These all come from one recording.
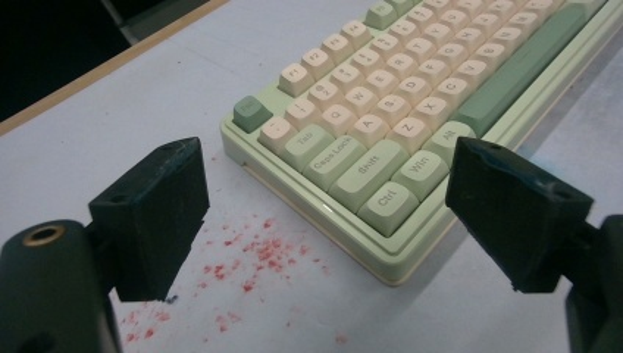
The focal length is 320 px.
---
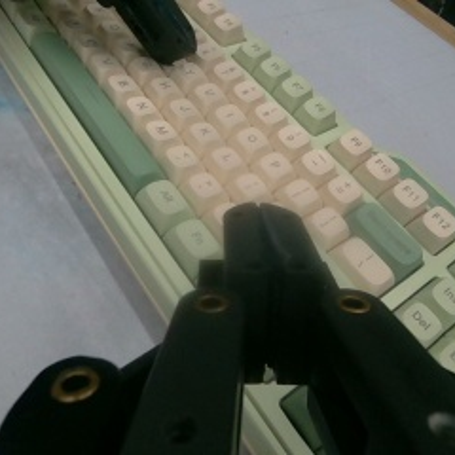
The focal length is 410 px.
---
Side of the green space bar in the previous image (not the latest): right.
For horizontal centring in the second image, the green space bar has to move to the right.
